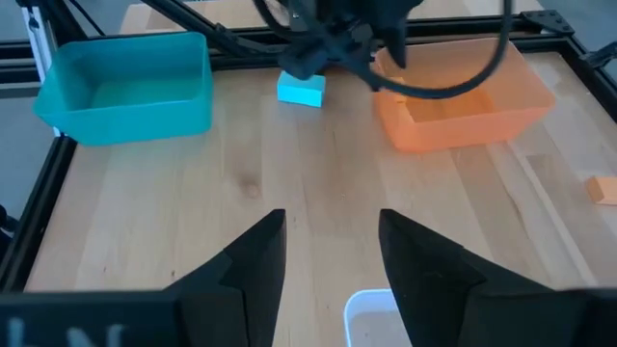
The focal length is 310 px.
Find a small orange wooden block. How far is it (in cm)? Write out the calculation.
Pixel: (601, 184)
Edge pixels: (601, 177), (601, 203)
Span in the image = 203 − 177 = 26 px
Real span ≈ 3.1 cm
Depth = focal length × real span / span in the image = 310 × 3.1 / 26 = 37.0 cm
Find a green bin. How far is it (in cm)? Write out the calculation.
Pixel: (125, 93)
Edge pixels: (118, 38), (126, 141)
Span in the image = √((126 − 118)² + (141 − 38)²) = 103 px
Real span ≈ 14.3 cm
Depth = focal length × real span / span in the image = 310 × 14.3 / 103 = 43.0 cm
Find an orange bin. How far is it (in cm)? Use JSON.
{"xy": [485, 116], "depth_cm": 35.3}
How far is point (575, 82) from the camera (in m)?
0.47
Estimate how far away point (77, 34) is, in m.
0.41
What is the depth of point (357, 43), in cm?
30.0
